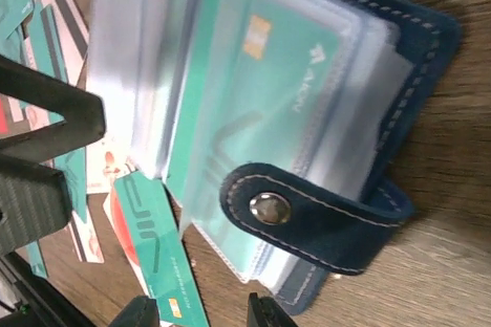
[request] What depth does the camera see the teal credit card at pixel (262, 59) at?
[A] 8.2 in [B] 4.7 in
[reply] [B] 4.7 in
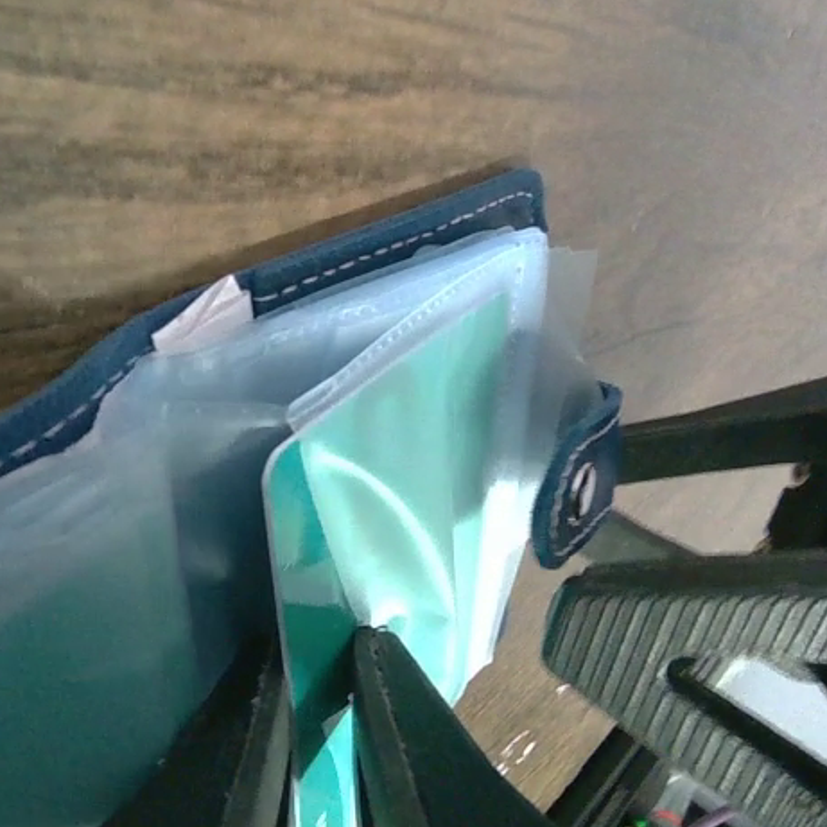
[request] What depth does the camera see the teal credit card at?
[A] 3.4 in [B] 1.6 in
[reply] [A] 3.4 in
